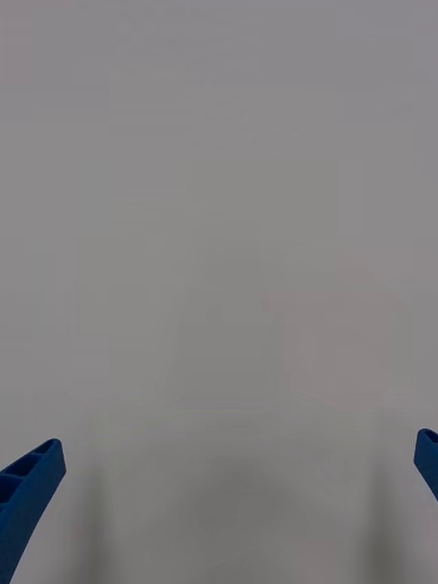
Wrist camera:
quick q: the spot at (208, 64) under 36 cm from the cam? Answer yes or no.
Yes
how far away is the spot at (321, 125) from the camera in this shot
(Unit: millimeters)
Depth: 210 mm.
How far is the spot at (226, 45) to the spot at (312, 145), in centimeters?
About 6.0 cm apart.
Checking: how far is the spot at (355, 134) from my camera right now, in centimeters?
About 21.0 cm from the camera.
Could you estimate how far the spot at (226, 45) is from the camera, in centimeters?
Looks like 21.5 cm.
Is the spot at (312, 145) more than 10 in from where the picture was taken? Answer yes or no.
No
